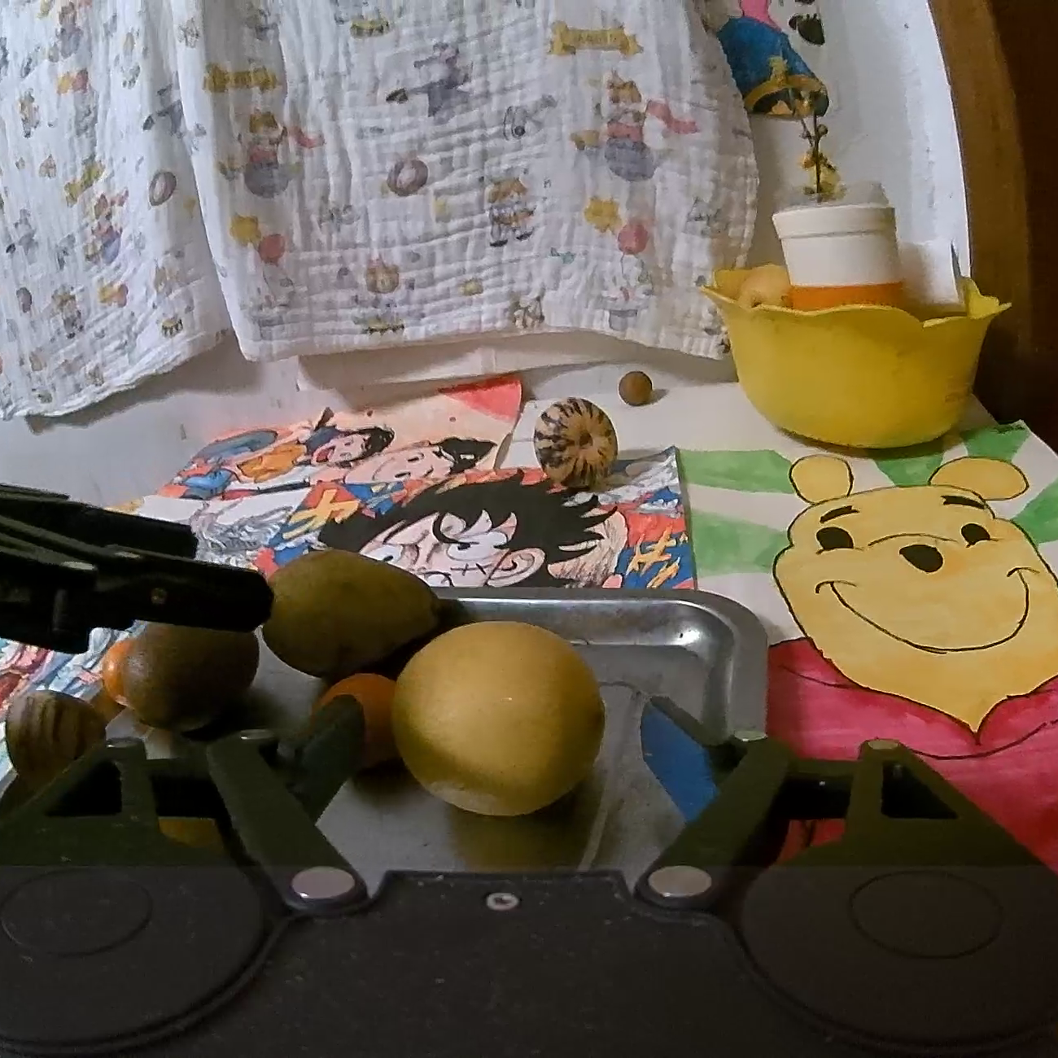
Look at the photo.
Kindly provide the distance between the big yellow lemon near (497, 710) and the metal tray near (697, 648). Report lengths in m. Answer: 0.099 m.
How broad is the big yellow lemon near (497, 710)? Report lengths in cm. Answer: 5.6 cm.
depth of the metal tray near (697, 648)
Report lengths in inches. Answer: 8.4 in.
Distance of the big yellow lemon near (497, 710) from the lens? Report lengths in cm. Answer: 14.6 cm.
